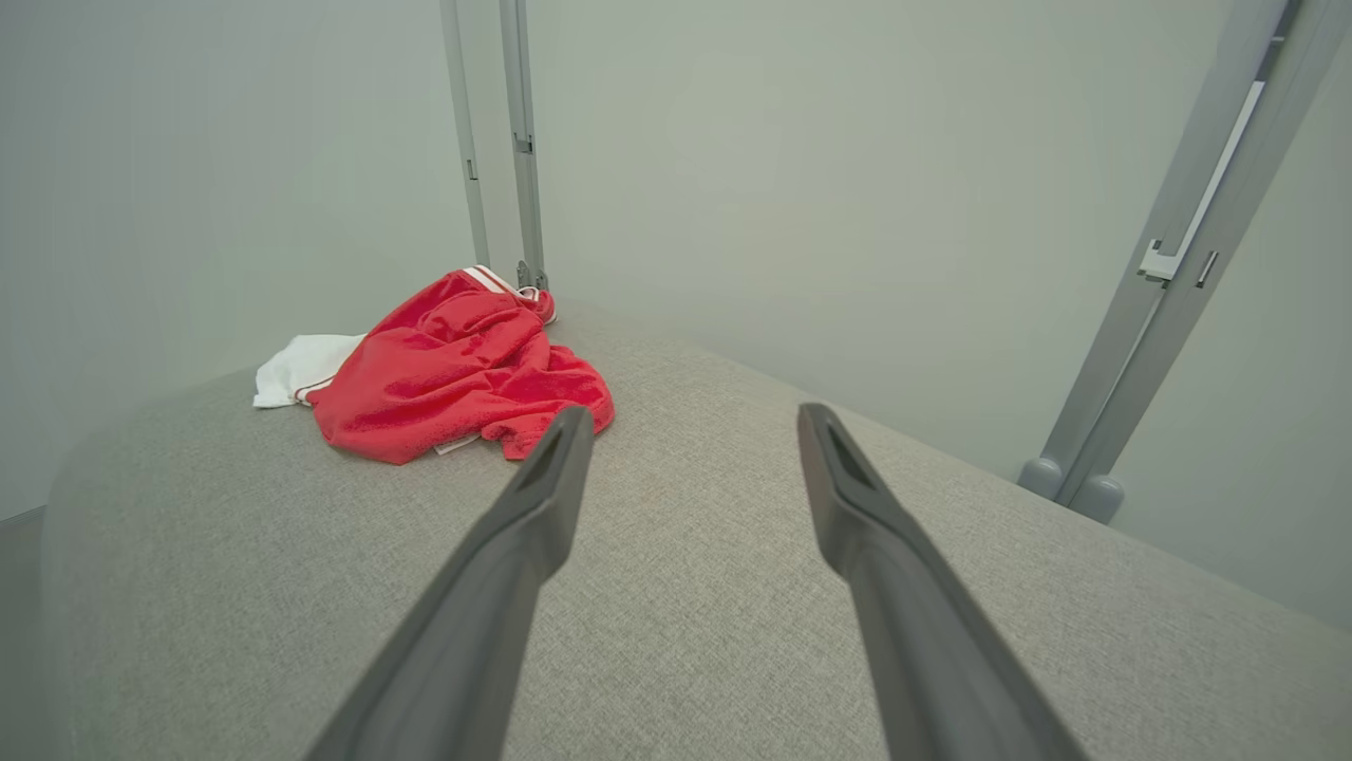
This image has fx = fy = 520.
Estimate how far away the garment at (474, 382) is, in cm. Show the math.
Real size: about 14.6 cm
Endpoints: (360, 454), (547, 337)
Size in the image = sqrt((547 - 360)^2 + (454 - 337)^2) = 221 px
Distance = focal length * real size / size in the image = 520 * 14.6 / 221 = 34.4 cm
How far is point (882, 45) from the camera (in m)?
0.517
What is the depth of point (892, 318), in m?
0.606
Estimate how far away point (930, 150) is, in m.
0.523
